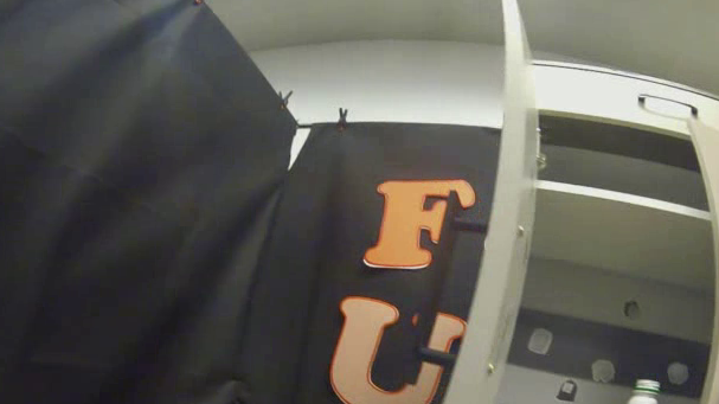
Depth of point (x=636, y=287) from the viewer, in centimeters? Roughly 57.4 cm.
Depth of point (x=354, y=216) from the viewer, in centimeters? Roughly 109.5 cm.
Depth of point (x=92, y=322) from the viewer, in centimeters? Roughly 50.4 cm.
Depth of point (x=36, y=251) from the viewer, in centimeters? Roughly 42.2 cm.
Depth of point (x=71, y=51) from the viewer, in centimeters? Roughly 47.4 cm.
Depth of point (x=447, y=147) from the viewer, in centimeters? Roughly 113.7 cm.
